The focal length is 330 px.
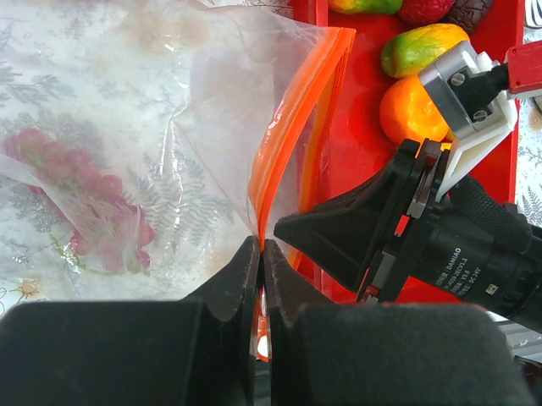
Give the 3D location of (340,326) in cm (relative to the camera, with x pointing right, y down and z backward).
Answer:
(0.7, 1.1, -3.1)

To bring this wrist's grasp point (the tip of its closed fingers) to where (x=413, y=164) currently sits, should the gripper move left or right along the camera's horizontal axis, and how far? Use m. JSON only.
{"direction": "right", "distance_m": 0.085}

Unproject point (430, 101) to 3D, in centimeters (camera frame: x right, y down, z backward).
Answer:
(18.8, -11.8, -37.1)

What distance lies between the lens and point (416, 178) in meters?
0.176

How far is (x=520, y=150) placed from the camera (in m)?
0.535

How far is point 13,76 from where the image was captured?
271 millimetres

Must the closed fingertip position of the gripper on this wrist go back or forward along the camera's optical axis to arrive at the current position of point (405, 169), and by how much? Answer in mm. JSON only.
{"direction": "forward", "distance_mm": 30}

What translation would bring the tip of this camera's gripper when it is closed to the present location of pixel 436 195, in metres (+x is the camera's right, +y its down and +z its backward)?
(0.091, -0.023, -0.023)

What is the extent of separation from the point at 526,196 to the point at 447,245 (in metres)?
0.504

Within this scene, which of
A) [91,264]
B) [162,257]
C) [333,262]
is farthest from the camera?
[162,257]

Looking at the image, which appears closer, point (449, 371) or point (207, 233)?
point (449, 371)

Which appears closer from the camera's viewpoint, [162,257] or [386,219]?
[386,219]

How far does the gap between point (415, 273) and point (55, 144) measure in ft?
0.990

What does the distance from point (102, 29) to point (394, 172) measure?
0.280 m

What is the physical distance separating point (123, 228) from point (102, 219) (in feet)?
0.065

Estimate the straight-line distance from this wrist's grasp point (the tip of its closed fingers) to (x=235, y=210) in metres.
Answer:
0.209

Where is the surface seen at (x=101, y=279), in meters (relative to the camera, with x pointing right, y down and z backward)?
(-0.154, 0.069, -0.311)

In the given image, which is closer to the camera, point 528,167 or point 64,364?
point 64,364

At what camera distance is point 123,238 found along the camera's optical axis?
31.5 centimetres

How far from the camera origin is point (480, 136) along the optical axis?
0.508 feet

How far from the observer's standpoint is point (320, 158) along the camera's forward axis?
309 mm

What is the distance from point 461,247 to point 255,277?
13.9 centimetres

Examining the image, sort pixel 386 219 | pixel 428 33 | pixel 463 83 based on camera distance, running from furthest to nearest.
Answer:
pixel 428 33 → pixel 386 219 → pixel 463 83

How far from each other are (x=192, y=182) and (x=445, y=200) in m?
0.232

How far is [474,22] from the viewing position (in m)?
0.394

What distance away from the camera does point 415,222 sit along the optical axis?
0.172 m

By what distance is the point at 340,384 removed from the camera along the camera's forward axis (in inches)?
1.11
